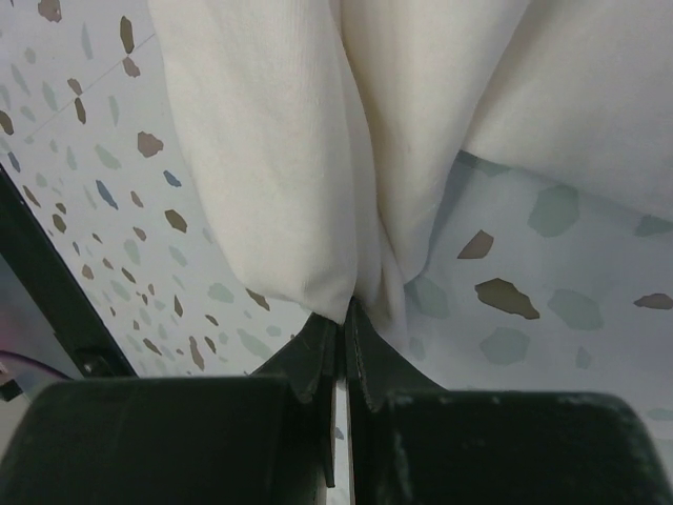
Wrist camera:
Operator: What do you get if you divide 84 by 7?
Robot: 84 divided by 7 is 12.
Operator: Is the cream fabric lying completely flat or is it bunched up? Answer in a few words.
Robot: Bunched up in folds
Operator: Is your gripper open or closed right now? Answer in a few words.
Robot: Closed, pinching the fabric
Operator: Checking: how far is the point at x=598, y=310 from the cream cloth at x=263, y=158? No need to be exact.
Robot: 10 centimetres
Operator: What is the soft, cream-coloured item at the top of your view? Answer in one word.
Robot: Cloth
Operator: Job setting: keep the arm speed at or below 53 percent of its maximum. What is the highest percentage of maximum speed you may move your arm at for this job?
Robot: You may move the arm at up to 53 percent of its maximum speed.
